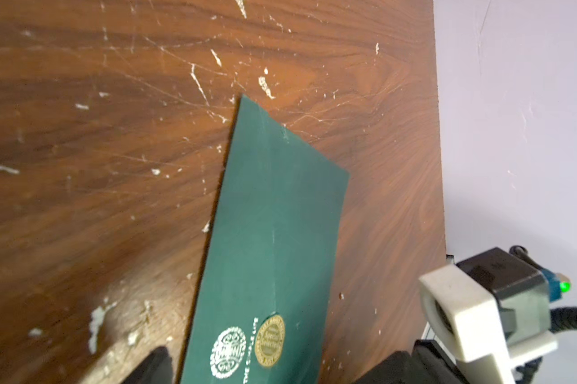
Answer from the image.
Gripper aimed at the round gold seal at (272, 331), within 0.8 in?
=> No
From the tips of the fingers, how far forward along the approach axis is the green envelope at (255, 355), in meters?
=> The approach-axis offset between the TCP and the green envelope at (255, 355) is 0.036 m.
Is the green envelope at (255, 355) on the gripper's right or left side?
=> Relative to the end effector, the green envelope at (255, 355) falls on the left.
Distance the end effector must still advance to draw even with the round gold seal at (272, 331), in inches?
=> In the gripper's forward direction, the gap from the tips to the round gold seal at (272, 331) measures 1.9 in.
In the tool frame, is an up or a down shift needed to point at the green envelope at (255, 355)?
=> To aim directly at the green envelope at (255, 355), the end effector must shift, in its own frame, down.
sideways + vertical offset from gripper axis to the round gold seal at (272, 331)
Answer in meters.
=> The alignment correction needed for the round gold seal at (272, 331) in gripper coordinates is 0.007 m left and 0.051 m down.
